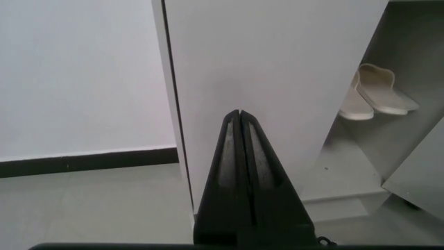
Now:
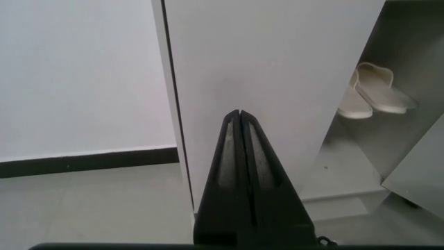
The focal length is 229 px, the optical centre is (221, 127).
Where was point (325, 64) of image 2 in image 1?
[326, 65]
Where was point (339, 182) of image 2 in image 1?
[340, 184]
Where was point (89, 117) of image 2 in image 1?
[89, 116]
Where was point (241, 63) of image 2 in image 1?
[241, 64]
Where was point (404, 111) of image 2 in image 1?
[405, 112]
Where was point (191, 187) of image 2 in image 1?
[190, 188]
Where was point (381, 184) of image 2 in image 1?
[381, 185]
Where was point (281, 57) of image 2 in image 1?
[282, 58]
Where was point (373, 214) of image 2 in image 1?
[373, 216]
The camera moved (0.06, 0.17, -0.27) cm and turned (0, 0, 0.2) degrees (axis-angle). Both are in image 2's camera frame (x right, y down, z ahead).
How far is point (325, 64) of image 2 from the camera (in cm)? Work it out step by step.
Match in image 1: (326, 65)
Lens distortion: small
Corrected for the turn = (326, 65) rotated by (0, 0, -0.2) degrees = (326, 65)
Parallax in x = 326 - 325 = 1 px, too small to triangulate
Estimated depth ≈ 28.4 cm
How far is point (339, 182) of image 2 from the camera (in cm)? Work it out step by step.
Match in image 1: (340, 184)
Lens distortion: small
Corrected for the turn = (340, 184) rotated by (0, 0, -0.2) degrees = (340, 184)
Parallax in y = 184 - 182 = 2 px, too small to triangulate
Estimated depth ≈ 56.4 cm
